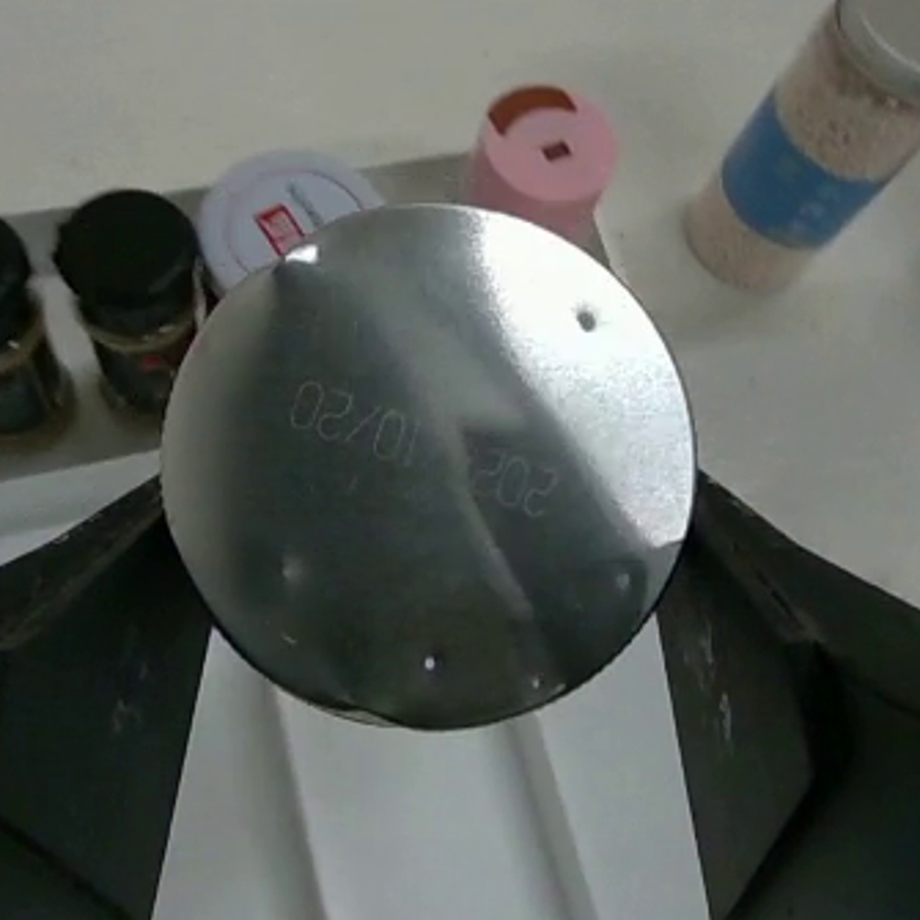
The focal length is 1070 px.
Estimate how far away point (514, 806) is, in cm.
36.8
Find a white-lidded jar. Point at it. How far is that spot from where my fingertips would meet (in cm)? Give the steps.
Where the fingertips would meet: pixel (434, 489), depth ≈ 14.9 cm
White-lidded jar: pixel (913, 37), depth ≈ 35.2 cm
Forward = object depth - fingertip depth = 35.2 - 14.9 = 20.3 cm
Right of the fingertips ≈ 15.2 cm
Down from the fingertips ≈ -12.7 cm
Straight-line distance = √(forward² + right² + down²) = √(20.3² + 15.2² + (-12.7)²) = 28.4 cm
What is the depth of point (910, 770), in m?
0.06
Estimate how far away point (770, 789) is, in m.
0.09
